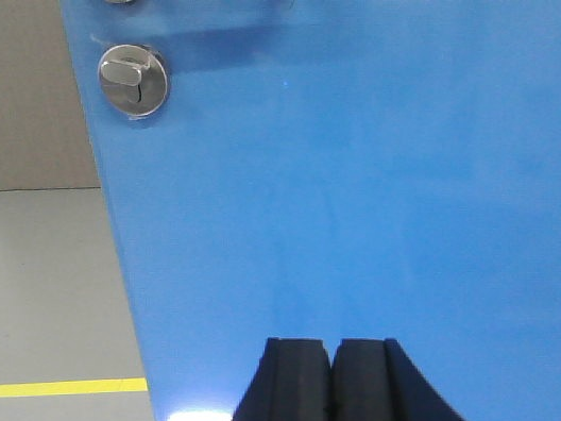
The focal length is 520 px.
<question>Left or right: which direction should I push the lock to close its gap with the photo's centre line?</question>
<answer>Right</answer>
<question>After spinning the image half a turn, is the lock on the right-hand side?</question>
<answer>Yes</answer>
